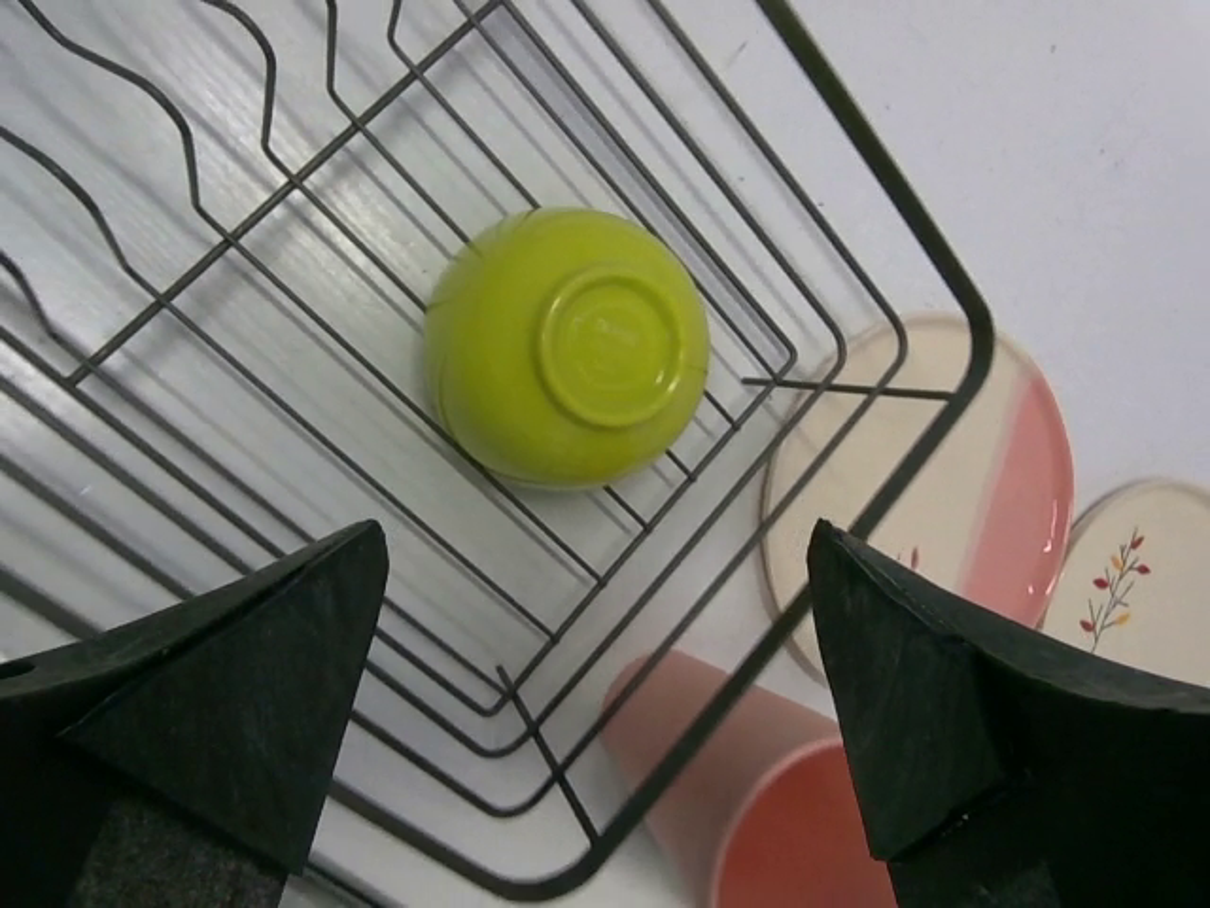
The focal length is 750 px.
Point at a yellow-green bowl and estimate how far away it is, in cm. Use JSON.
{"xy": [564, 322], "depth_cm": 23.8}
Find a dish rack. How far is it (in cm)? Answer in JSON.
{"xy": [246, 188], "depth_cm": 27.3}
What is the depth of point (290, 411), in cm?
27.4
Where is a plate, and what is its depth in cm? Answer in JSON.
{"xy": [980, 521], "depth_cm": 41.4}
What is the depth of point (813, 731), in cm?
24.0
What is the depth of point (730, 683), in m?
0.239
